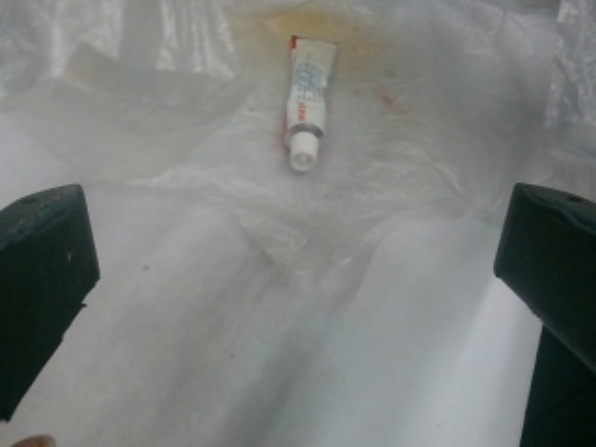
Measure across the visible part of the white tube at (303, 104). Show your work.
Actual size ≈ 2.2 cm
Endpoints: (288, 102), (324, 107)
Size in pixels = √((324 − 288)² + (107 − 102)²) = 36 px
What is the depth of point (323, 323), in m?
0.170
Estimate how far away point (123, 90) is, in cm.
23.7
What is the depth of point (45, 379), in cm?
14.4
